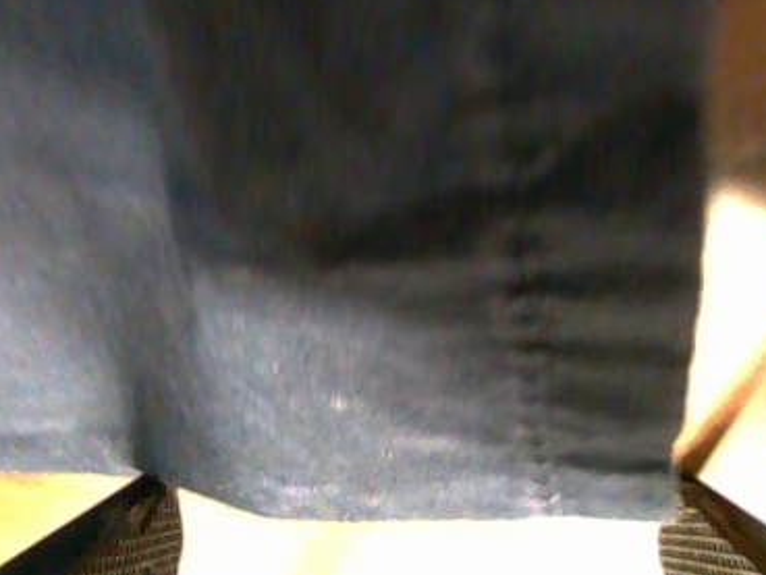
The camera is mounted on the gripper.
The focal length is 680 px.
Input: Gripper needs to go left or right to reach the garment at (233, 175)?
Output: left
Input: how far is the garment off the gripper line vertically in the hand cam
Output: up 52 mm
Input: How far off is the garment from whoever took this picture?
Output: approx. 69 mm
